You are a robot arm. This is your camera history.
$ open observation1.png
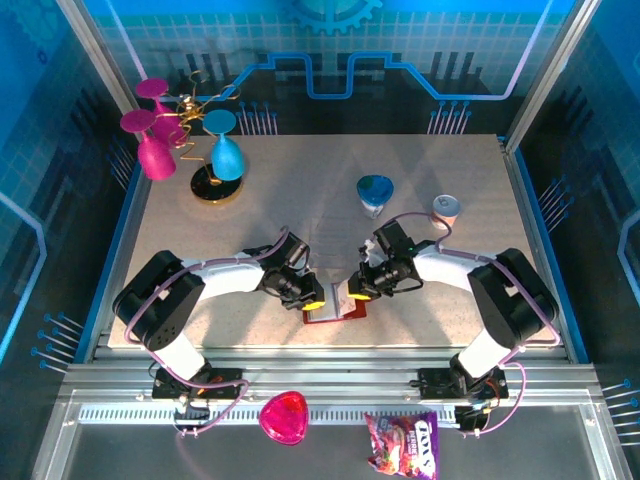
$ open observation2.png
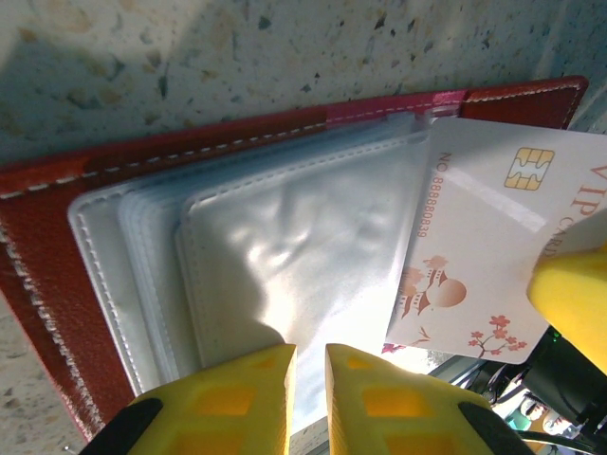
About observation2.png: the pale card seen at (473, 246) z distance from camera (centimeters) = 10
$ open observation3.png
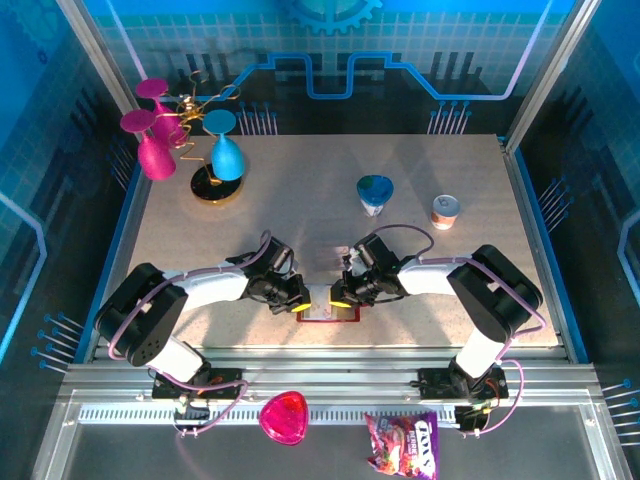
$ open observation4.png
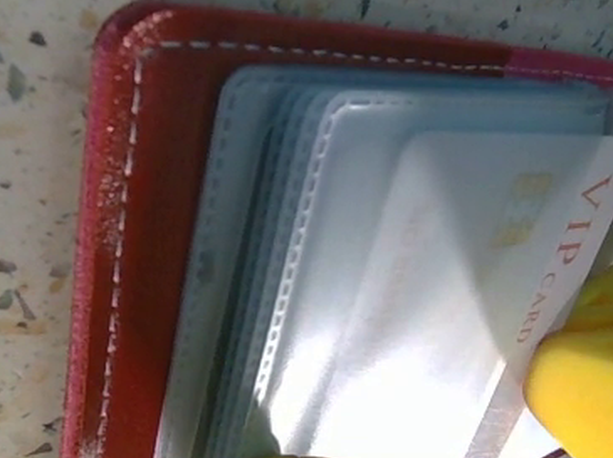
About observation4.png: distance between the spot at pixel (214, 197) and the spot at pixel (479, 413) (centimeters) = 8
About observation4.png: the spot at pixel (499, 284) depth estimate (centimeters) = 10
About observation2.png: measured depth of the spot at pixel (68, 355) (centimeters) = 7
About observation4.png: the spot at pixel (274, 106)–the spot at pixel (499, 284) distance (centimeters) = 5
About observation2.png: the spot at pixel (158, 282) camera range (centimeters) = 6
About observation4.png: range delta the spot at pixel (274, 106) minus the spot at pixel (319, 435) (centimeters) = -3
